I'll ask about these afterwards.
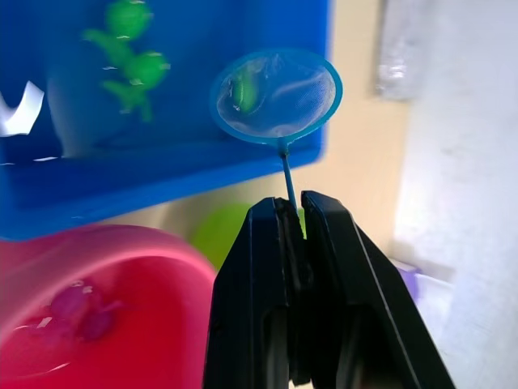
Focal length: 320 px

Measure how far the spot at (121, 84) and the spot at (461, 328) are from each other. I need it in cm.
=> 72.9 cm
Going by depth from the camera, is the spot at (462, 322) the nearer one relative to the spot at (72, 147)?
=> no
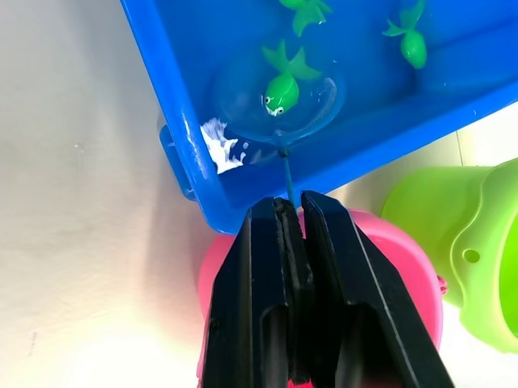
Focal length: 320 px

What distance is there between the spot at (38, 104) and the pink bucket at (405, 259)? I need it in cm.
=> 20.6 cm
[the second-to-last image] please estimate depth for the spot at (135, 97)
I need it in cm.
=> 17.7 cm
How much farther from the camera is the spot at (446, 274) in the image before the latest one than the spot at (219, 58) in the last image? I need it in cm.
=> 43.4 cm
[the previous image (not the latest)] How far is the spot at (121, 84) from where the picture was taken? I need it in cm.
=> 17.1 cm
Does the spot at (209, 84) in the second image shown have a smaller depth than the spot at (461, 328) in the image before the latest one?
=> yes
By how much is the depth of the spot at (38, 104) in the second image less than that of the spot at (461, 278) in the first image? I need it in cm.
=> 43.6 cm
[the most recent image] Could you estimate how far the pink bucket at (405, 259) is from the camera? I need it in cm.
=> 16.4 cm
